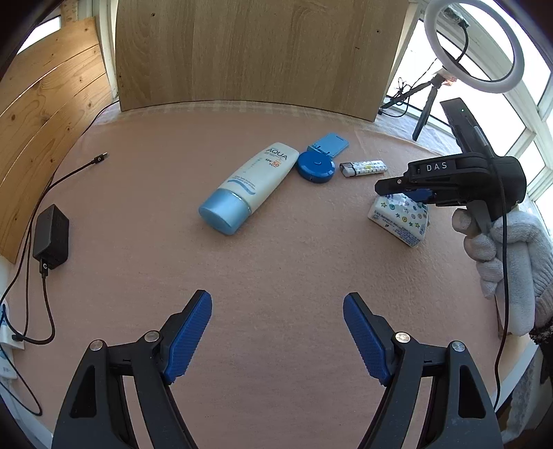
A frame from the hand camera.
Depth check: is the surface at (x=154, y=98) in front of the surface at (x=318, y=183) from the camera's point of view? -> no
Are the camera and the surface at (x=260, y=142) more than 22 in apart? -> no
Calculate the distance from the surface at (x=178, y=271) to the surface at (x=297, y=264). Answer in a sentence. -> I get 4.5 in.
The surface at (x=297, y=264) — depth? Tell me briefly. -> Looks like 8.0 in.
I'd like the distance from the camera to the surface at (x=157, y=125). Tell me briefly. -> 11.4 in, roughly.
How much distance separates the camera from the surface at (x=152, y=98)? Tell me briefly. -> About 12.2 in from the camera.
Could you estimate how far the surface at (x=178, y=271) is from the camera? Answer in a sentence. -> I'd say 7.1 in.
